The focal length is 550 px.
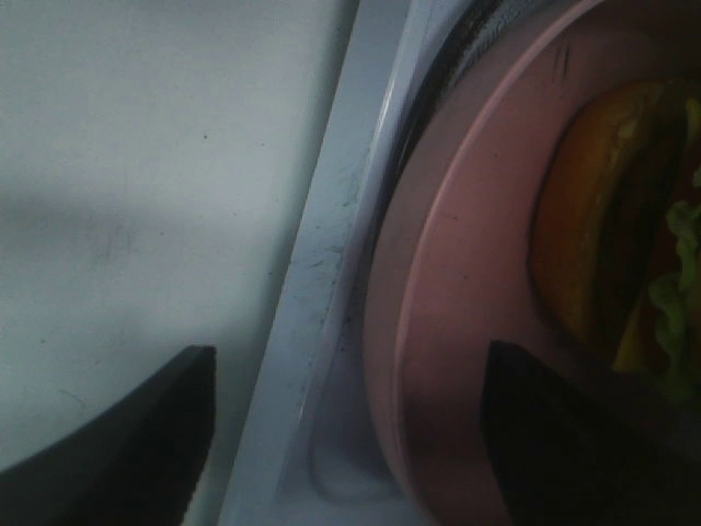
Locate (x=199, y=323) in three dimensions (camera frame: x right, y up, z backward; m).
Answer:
(-0.055, -0.030, -0.201)

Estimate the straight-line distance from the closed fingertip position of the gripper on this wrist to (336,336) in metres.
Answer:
0.054

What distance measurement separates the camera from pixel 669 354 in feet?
0.543

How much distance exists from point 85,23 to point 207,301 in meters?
0.097

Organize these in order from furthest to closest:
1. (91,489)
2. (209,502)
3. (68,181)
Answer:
(209,502)
(68,181)
(91,489)

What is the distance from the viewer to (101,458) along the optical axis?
74 millimetres

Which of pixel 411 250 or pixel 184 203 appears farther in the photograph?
pixel 184 203

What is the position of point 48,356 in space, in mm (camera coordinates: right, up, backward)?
(-95, -36, -174)

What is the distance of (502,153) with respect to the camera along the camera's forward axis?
0.627 ft

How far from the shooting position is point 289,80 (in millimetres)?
196

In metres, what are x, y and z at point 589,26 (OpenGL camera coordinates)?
(0.082, 0.073, -0.189)

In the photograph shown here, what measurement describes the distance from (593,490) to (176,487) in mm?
66

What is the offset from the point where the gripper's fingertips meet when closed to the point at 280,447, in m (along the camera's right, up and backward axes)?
(-0.022, -0.035, -0.056)

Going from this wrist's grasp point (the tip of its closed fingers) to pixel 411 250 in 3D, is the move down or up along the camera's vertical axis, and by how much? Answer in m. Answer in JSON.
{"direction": "up", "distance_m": 0.029}

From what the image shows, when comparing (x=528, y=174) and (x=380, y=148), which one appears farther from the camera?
(x=528, y=174)

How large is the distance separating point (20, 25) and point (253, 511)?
0.161 meters

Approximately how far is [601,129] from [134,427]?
0.175 m

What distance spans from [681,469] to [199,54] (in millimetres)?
166

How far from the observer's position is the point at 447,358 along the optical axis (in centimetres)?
19.8

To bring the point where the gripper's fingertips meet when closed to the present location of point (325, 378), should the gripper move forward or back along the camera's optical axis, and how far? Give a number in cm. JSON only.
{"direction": "forward", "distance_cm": 5.8}

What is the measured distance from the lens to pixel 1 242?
0.158m

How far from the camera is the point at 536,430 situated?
93 millimetres

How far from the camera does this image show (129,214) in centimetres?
17.7

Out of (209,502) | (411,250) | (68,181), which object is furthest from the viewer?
(209,502)

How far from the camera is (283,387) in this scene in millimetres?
180

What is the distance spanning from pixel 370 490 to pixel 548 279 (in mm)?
102

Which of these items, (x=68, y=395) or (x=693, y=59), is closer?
(x=68, y=395)
